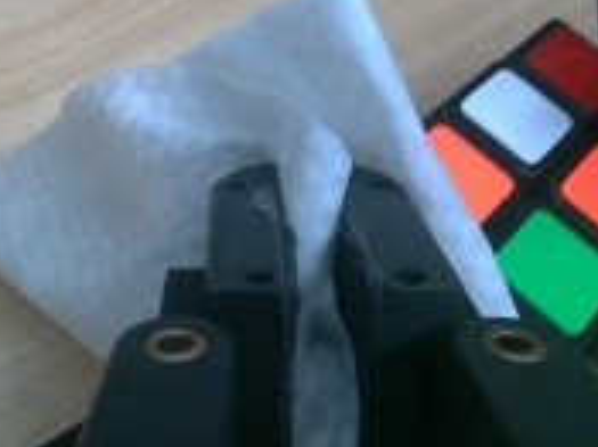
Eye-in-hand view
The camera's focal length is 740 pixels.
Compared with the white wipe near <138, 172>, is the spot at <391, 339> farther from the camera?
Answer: No
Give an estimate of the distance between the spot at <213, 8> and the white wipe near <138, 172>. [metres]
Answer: Roughly 0.110 metres
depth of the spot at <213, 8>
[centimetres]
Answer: Roughly 19.2 centimetres
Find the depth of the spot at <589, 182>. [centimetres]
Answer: Roughly 11.3 centimetres
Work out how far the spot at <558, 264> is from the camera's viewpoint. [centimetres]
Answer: Roughly 10.2 centimetres
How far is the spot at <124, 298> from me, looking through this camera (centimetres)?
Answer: Roughly 9.9 centimetres
